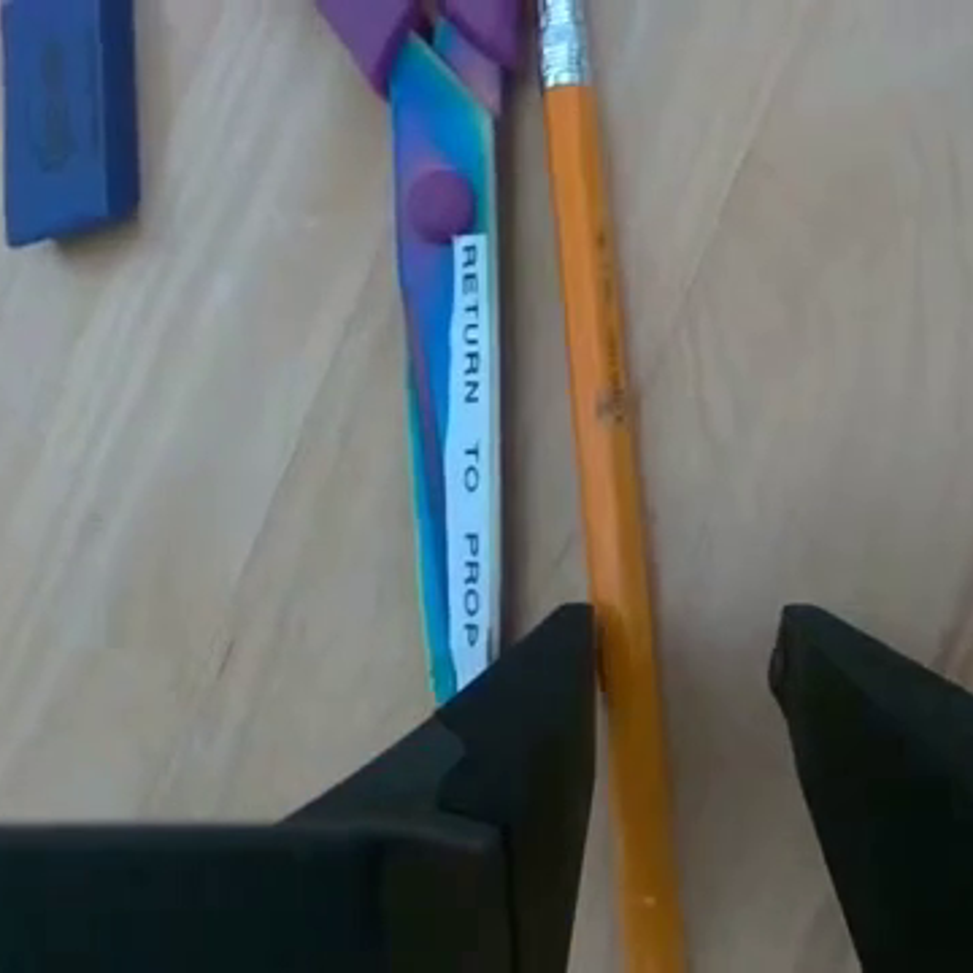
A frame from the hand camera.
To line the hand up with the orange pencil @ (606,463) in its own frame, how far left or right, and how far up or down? Left 0.4 inches, up 0.8 inches.
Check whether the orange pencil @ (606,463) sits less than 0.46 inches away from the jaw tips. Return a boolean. False
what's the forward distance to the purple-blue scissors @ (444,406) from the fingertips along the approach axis Around 0.7 inches.
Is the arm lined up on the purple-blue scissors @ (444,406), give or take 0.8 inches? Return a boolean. False
